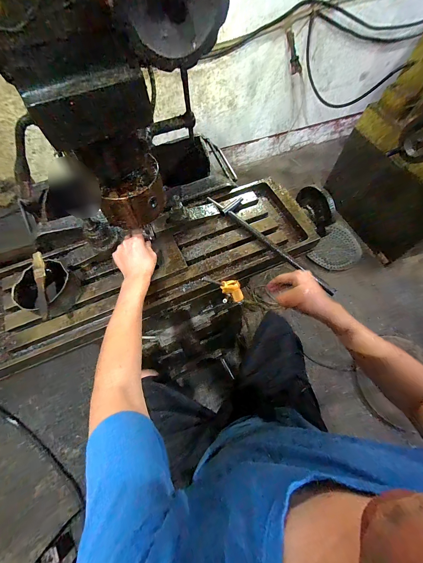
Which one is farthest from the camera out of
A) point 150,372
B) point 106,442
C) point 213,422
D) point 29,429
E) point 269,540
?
point 29,429

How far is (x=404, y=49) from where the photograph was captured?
5.084 ft

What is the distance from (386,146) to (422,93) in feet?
0.793

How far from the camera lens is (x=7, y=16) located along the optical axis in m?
0.191

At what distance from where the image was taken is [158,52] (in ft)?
0.723

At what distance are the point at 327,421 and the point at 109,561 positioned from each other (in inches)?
55.58

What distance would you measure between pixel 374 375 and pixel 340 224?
1.529m

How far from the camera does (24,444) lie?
116.3 cm

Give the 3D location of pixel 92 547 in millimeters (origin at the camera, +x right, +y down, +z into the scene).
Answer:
(-88, 198, 177)

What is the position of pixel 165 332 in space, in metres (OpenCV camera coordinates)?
(-0.126, 0.142, 0.659)

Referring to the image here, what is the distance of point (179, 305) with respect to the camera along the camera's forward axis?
0.557m

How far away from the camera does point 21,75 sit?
221 mm

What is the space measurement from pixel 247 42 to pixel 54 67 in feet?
5.130

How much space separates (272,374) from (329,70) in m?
2.044

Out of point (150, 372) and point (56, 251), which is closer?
point (56, 251)

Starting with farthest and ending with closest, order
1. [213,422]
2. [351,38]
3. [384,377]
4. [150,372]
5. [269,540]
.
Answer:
[351,38]
[150,372]
[213,422]
[384,377]
[269,540]

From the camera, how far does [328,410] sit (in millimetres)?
1280

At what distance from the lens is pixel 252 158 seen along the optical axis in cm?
201.1

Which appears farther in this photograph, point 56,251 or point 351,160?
point 351,160

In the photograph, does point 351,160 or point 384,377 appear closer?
point 384,377

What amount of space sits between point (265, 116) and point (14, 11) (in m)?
1.891

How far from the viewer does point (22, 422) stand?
1174 mm

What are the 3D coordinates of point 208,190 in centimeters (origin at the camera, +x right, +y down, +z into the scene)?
(-0.9, -24.9, 64.9)
